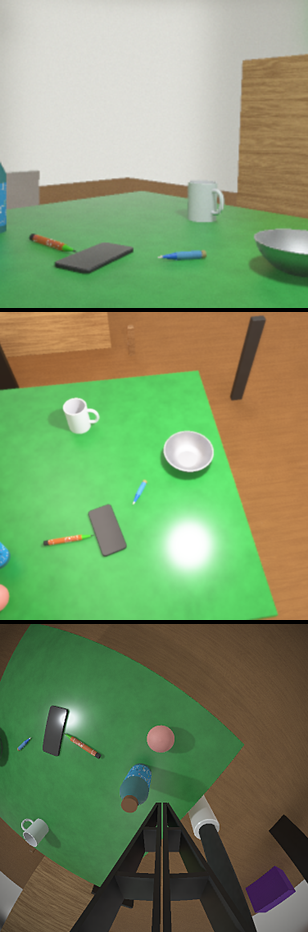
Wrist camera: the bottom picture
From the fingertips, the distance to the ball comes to 26.1 cm.
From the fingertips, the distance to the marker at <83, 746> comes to 38.0 cm.
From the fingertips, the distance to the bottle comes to 20.3 cm.
